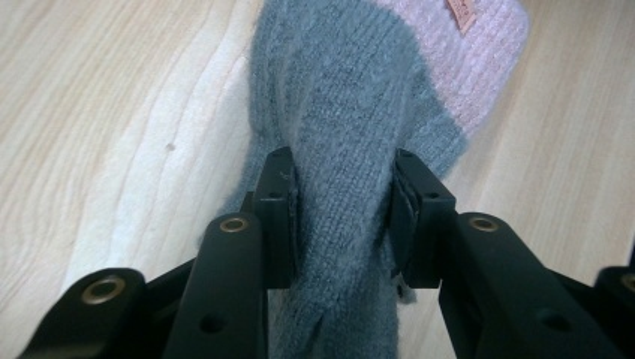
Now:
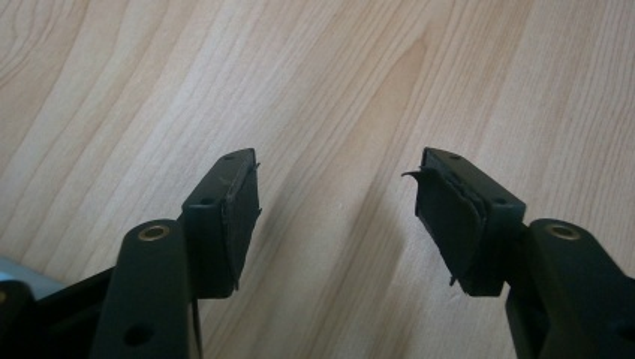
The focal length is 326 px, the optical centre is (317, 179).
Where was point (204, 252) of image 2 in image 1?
on the gripper
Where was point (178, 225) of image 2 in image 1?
on the gripper
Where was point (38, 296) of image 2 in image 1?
on the gripper
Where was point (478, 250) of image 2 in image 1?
on the gripper
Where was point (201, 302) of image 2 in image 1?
on the gripper
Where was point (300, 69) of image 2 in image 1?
hidden
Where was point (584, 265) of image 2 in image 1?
on the gripper
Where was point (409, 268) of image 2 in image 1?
out of view
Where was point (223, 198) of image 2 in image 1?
on the gripper
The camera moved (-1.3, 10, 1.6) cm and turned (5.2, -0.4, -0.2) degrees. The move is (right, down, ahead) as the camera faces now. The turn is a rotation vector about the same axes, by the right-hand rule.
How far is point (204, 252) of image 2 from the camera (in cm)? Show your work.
Same point in image 1: it moves with the camera, so can't triangulate
Depth by eye ≈ 7.4 cm
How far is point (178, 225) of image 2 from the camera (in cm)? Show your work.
Same point in image 1: it moves with the camera, so can't triangulate
Depth by eye ≈ 7.2 cm
